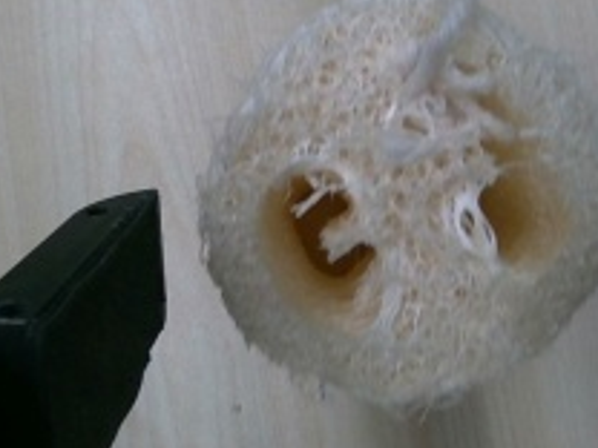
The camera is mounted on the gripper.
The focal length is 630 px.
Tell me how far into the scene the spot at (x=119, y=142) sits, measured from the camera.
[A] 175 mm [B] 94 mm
[A] 175 mm
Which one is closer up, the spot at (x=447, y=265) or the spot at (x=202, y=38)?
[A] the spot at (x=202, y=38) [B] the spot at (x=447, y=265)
[B] the spot at (x=447, y=265)
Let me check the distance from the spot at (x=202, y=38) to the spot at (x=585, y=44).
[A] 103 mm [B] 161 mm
[A] 103 mm
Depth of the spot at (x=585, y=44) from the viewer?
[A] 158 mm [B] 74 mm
[A] 158 mm
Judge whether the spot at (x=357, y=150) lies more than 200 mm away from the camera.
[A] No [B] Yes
[A] No
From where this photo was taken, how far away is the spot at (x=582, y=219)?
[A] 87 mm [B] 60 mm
[A] 87 mm
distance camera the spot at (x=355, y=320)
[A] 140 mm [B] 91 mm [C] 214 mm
[B] 91 mm
